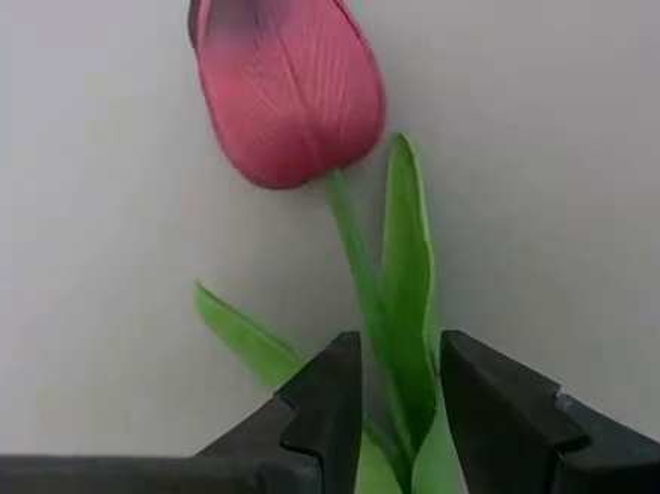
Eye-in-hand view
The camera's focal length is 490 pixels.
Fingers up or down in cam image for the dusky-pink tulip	up
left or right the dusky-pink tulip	left
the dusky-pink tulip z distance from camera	3.6 in
